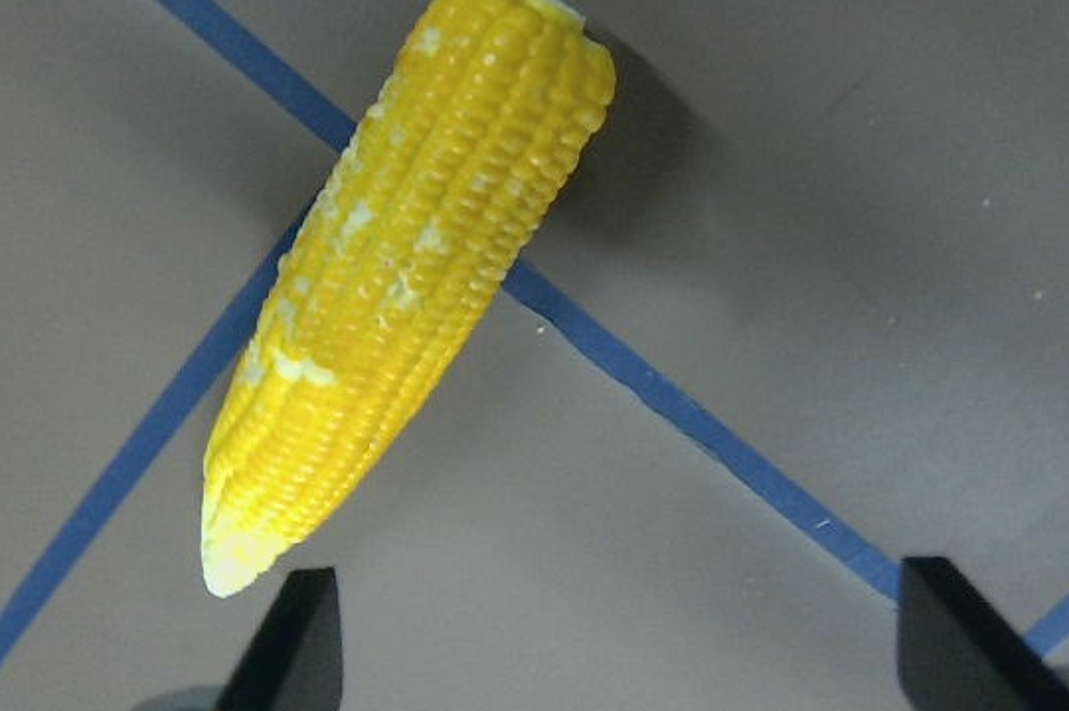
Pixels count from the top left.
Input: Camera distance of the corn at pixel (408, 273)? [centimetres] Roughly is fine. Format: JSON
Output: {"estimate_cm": 21}
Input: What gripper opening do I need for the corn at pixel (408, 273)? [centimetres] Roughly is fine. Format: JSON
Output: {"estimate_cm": 5}
